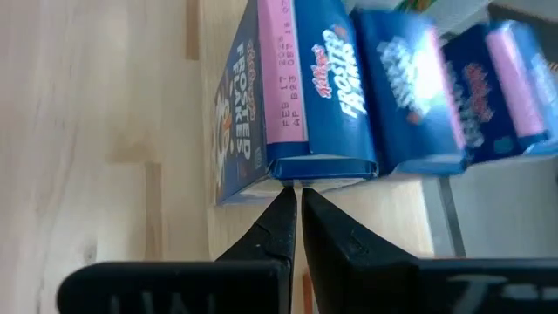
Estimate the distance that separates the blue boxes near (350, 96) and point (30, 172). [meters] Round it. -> 0.22 m
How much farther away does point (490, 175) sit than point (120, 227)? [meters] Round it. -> 1.40 m
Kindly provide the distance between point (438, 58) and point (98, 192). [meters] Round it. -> 0.23 m
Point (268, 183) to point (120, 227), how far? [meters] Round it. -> 0.17 m
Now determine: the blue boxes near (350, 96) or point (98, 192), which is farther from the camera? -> Point (98, 192)
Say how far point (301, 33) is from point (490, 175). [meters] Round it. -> 1.94 m
